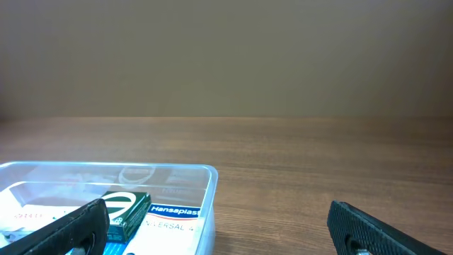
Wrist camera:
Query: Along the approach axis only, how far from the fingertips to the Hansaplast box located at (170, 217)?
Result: 0.134 meters
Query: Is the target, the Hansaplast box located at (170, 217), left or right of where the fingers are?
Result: left
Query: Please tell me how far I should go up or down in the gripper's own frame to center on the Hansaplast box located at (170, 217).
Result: down 0.142 meters
